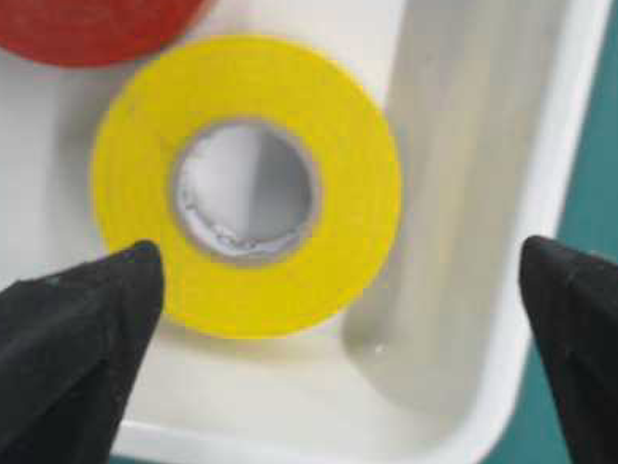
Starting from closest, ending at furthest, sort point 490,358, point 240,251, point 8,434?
point 8,434, point 490,358, point 240,251

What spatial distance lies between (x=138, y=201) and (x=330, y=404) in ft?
0.225

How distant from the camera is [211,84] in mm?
230

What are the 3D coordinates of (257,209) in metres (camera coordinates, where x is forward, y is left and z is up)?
(0.263, 0.013, 0.006)

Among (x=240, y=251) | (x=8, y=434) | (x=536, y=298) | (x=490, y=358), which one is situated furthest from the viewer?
(x=240, y=251)

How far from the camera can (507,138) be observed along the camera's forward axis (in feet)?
0.754

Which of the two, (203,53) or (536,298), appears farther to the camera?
(203,53)

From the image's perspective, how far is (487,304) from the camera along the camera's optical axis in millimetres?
230

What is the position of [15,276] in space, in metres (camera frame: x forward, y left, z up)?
(0.269, 0.078, -0.012)

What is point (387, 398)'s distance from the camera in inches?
9.93

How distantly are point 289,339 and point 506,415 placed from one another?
65mm

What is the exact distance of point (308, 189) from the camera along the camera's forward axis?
0.856ft

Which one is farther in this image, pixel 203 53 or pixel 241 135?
pixel 241 135

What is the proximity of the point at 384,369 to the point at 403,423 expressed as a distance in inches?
0.85

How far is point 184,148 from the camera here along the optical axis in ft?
0.771

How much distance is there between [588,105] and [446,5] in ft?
0.144

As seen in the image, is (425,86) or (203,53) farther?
(425,86)

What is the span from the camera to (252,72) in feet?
0.751

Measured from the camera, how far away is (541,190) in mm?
220

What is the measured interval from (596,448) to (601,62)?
0.466ft

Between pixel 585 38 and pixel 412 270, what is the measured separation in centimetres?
7.8

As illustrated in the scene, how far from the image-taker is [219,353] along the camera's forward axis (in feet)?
0.860

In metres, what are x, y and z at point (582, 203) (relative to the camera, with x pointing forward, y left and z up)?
(0.259, -0.070, 0.007)
